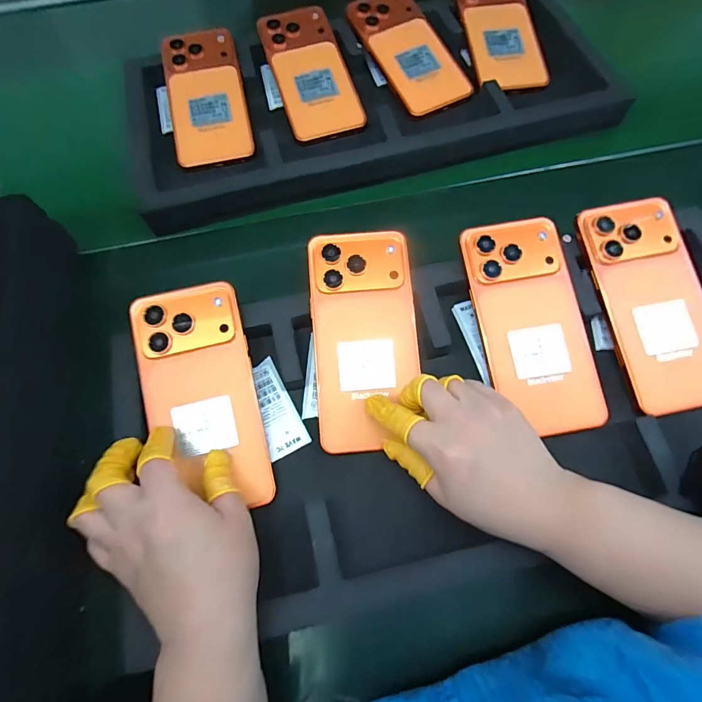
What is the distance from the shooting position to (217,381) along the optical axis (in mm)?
292

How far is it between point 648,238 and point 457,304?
15.2cm

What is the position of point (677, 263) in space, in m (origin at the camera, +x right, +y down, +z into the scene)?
(0.249, -0.067, 0.311)

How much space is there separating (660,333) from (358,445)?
9.41 inches

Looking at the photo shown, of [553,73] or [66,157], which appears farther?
[66,157]

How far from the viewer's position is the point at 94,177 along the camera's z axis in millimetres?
908

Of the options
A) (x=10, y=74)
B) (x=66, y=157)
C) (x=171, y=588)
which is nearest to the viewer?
(x=171, y=588)

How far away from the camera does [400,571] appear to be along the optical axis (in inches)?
10.67

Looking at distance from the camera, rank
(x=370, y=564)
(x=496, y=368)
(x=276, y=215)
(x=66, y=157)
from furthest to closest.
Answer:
(x=66, y=157), (x=276, y=215), (x=496, y=368), (x=370, y=564)

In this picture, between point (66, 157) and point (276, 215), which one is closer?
point (276, 215)

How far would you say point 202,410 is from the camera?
28.9 cm

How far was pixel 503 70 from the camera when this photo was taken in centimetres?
42.9

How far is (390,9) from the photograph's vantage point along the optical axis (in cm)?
44.2

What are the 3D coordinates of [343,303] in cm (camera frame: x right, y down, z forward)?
(-0.5, -3.5, 30.3)

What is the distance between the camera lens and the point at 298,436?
0.990ft

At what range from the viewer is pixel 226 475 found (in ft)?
0.874

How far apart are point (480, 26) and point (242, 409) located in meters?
0.473

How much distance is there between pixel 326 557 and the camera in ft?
0.838

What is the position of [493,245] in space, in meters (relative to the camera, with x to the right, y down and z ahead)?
(0.109, -0.081, 0.312)

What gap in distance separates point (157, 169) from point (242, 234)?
0.097 meters

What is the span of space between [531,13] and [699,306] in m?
0.373

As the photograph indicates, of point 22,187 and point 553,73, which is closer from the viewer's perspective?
point 553,73

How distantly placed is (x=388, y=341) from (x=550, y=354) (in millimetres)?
120
